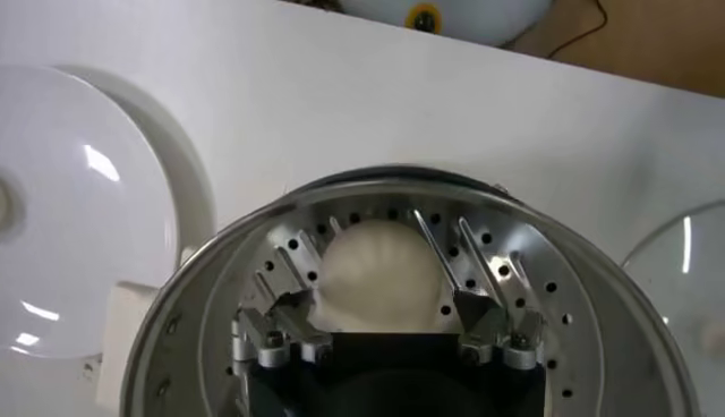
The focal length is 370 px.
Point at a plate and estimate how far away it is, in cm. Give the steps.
Location: (88, 228)
Edges: (88, 84), (88, 354)
Size in the image = 354 − 84 = 270 px
Physical size ≈ 30.2 cm
Distance = focal length × physical size ÷ size in the image = 370 × 30.2 ÷ 270 = 41.4 cm
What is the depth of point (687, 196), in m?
0.368
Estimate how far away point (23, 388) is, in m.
0.460
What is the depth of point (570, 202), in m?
0.377
